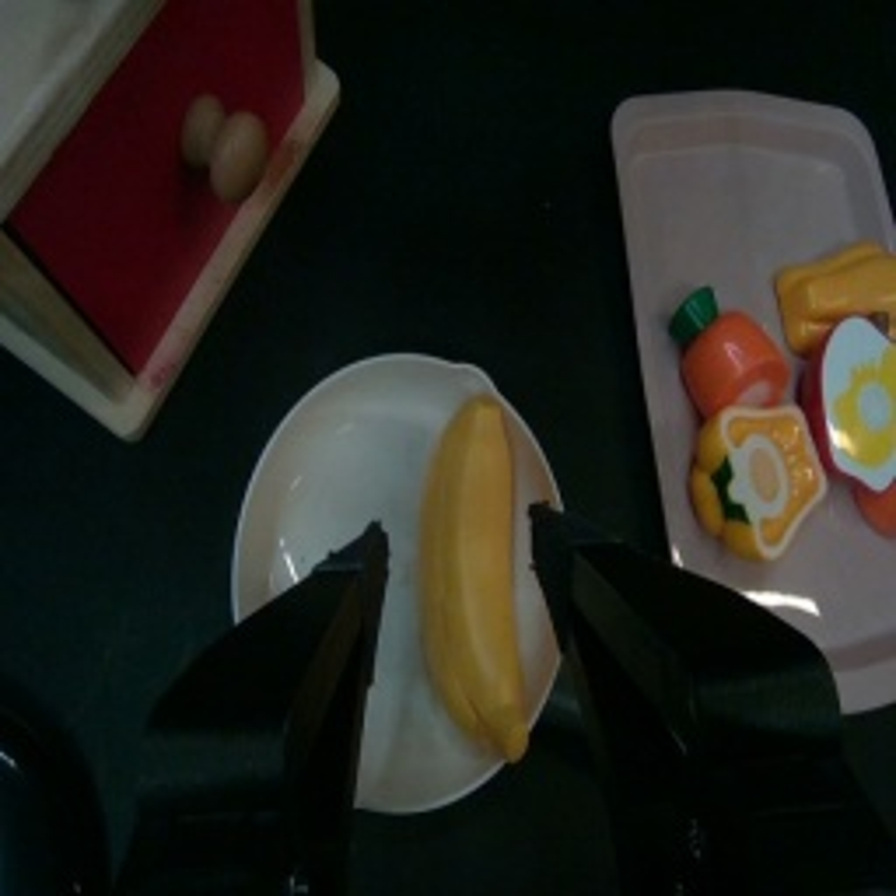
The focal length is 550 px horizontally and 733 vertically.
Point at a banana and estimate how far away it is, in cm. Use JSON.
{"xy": [488, 561], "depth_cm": 19.8}
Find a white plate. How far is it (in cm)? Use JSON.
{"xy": [309, 526], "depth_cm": 21.5}
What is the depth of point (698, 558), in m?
0.24
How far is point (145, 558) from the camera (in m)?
0.21
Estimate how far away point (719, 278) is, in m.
0.28
